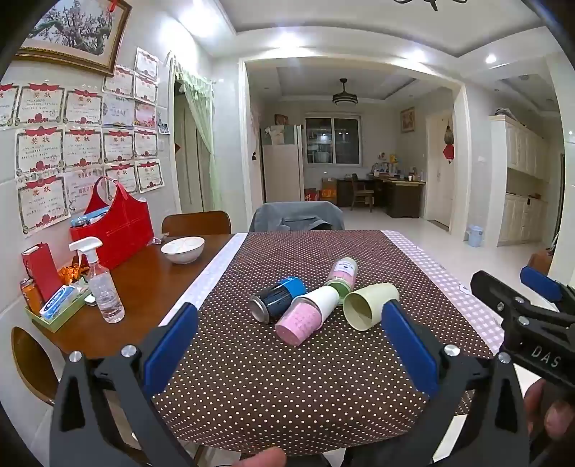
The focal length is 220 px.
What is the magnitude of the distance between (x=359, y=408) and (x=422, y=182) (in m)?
4.41

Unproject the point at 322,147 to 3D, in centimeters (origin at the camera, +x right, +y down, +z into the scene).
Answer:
(78.6, -222.2, 488.5)

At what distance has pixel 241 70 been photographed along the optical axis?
2.05m

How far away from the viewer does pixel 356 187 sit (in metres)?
4.69

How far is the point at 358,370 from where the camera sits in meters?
0.30

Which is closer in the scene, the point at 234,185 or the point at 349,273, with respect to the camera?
the point at 349,273

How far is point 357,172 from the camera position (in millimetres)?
5038

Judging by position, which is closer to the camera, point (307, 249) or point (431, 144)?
point (307, 249)

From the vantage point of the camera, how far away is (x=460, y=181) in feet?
8.30

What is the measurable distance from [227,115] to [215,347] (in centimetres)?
258.4

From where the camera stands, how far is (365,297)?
0.37m

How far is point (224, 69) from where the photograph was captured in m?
2.03

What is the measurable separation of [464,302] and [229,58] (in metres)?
3.11

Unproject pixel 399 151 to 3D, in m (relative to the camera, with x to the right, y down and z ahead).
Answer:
(2.613, -2.131, 4.508)

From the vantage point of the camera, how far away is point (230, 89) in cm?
213.7

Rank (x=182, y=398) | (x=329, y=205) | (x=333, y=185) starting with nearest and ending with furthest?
(x=182, y=398), (x=329, y=205), (x=333, y=185)

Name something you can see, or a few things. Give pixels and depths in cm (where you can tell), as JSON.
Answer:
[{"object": "red felt bag", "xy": [115, 224], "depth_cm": 69.1}, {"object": "pale green plastic cup", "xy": [370, 305], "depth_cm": 35.6}, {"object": "pink-and-white paper cup", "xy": [308, 315], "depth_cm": 36.5}, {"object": "brown white-dotted tablecloth", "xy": [287, 377], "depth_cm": 29.6}, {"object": "pink-and-green labelled bottle", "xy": [341, 276], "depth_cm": 47.2}, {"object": "white ceramic bowl", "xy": [182, 249]}]

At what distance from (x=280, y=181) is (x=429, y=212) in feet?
9.75
